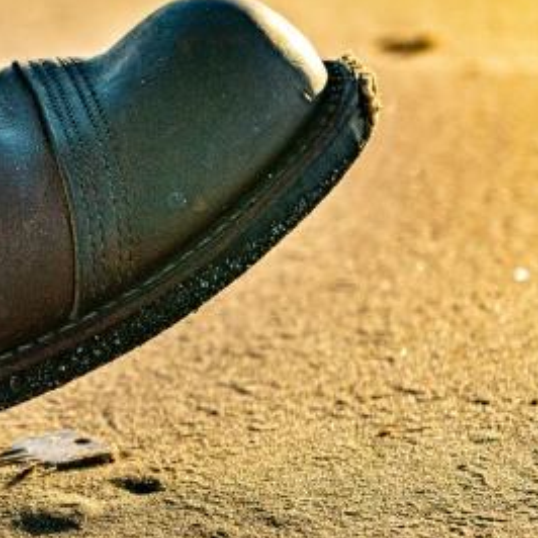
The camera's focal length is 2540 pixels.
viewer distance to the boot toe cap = 64.8 cm.
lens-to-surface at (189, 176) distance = 64.6 cm.
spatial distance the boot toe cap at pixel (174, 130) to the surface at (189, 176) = 1.3 cm.
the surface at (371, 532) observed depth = 61.3 cm.
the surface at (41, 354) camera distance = 64.0 cm.
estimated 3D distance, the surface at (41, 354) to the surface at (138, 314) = 2.7 cm.
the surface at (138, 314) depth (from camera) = 64.3 cm.
